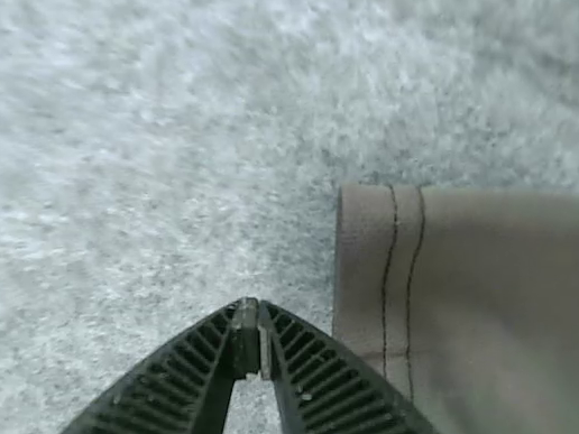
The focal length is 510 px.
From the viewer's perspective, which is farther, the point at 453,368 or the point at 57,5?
the point at 453,368

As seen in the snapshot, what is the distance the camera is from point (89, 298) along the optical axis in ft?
0.453

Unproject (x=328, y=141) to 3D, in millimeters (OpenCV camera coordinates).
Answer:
(9, -18, 122)

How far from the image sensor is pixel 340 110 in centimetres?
11.9

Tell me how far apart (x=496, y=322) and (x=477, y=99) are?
0.055 meters

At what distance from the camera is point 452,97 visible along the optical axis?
118 mm

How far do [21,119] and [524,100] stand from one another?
116mm

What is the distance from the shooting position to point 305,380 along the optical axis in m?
0.097

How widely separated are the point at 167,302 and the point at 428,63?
89 millimetres

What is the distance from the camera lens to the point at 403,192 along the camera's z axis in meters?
0.121

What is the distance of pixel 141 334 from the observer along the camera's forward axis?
0.142 m

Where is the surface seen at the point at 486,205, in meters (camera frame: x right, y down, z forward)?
(0.045, -0.003, 0.120)

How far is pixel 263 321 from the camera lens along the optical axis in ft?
0.386

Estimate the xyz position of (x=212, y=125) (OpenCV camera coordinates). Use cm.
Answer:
(-1.8, -2.2, 12.0)

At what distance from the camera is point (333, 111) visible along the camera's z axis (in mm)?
119

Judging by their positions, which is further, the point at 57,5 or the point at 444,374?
the point at 444,374

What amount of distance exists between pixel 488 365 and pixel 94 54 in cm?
12.2

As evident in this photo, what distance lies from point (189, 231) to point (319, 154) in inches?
1.52

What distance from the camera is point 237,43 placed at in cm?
11.4

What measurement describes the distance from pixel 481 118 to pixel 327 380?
0.227 ft
